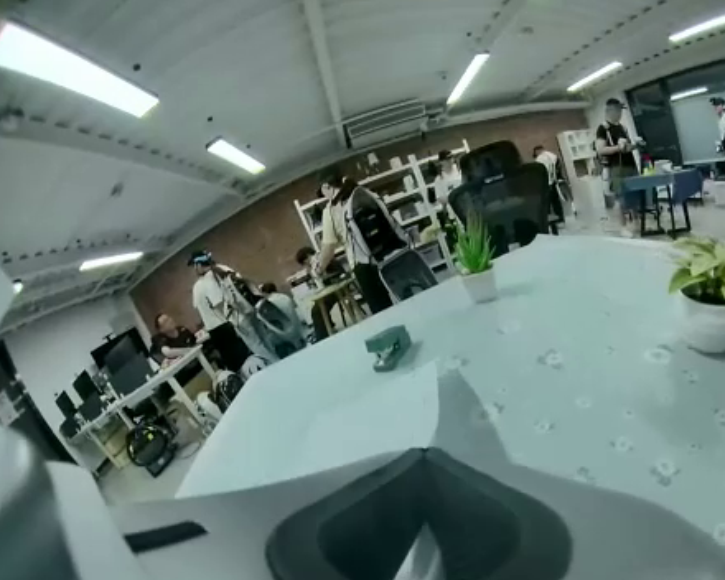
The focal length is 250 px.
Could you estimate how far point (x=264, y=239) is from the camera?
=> approximately 4.83 metres
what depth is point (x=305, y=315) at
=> approximately 4.45 metres
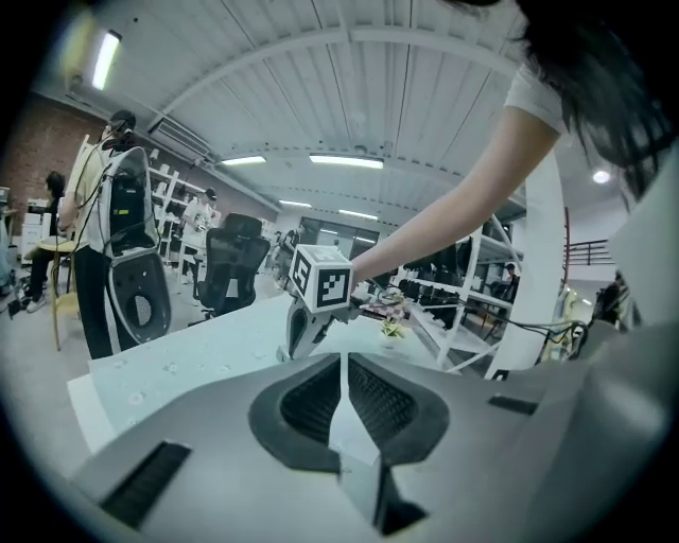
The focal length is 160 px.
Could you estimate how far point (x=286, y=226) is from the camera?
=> approximately 4.97 metres
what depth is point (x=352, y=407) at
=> approximately 0.22 metres
